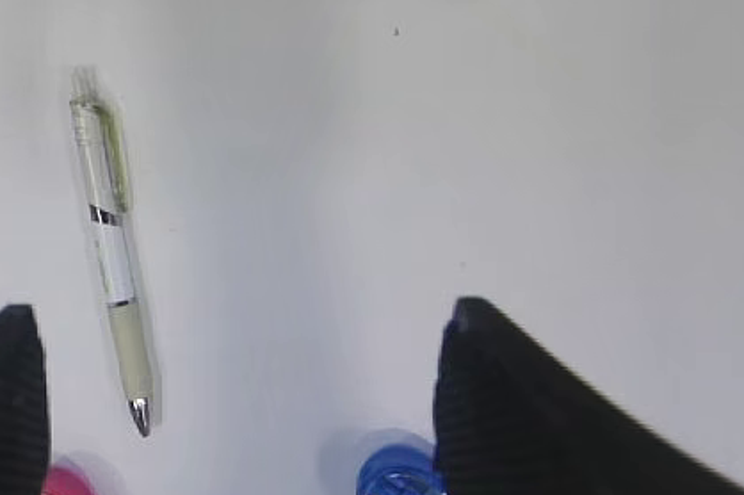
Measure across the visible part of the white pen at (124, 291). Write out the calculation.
Real size ≈ 14.8 cm
Opposite edges: (85, 72), (150, 430)
Size in pixels = √((150 − 85)² + (430 − 72)²) = 364 px
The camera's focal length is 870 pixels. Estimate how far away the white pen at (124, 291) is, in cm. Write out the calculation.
Depth = focal length × real size / size in pixels = 870 × 14.8 / 364 = 35.4 cm
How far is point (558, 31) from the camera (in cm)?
32.8
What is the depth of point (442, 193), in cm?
33.7
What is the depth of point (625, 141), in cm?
32.5
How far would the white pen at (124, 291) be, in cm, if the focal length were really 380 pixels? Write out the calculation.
Depth = focal length × real size / size in pixels = 380 × 14.8 / 364 = 15.5 cm
